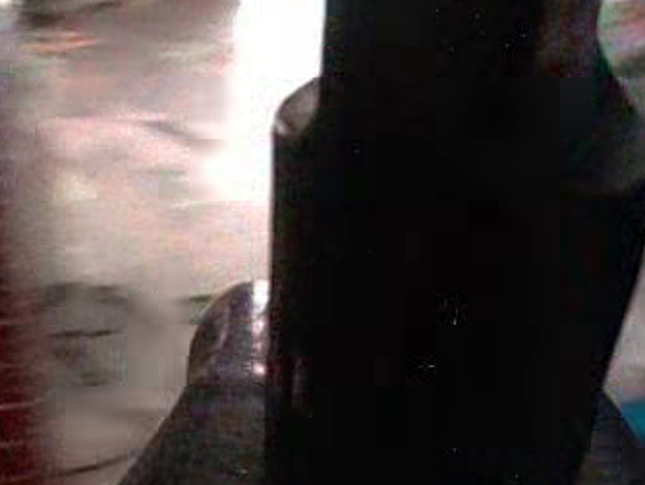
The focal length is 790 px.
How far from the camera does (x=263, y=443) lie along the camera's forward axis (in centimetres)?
6.4

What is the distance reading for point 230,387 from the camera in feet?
0.23

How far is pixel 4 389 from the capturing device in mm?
701

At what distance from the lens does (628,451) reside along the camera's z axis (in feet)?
0.21
